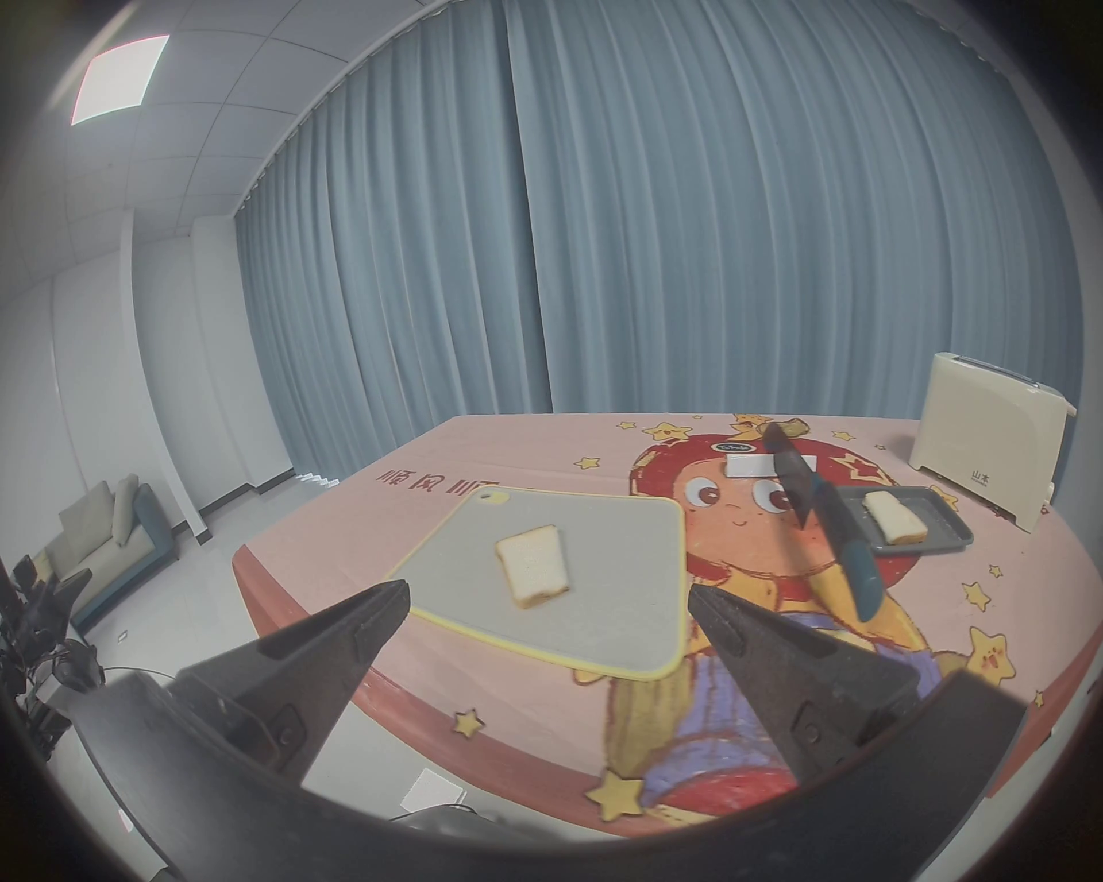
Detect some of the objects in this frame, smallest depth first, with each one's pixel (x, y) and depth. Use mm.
- gray cutting board: [623, 614]; 192 mm
- white bread slice: [533, 562]; 244 mm

